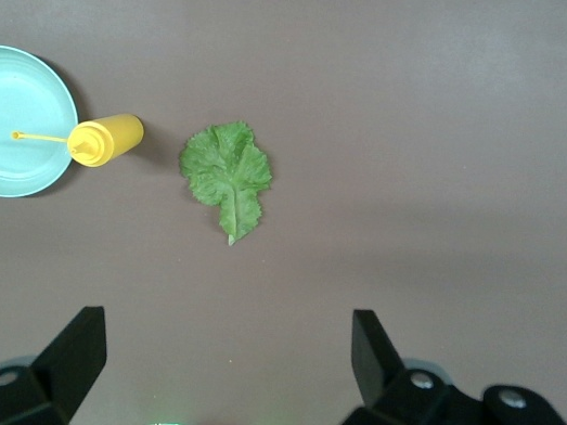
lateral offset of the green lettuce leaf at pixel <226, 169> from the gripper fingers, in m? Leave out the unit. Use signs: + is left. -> +0.03
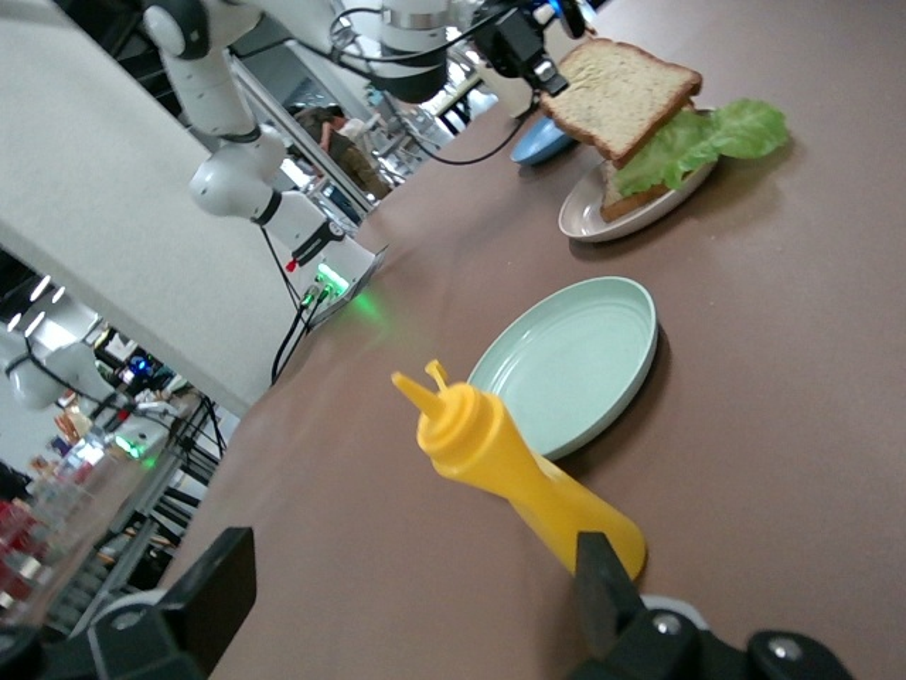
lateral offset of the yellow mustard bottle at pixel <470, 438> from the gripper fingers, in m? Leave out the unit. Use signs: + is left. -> -0.02
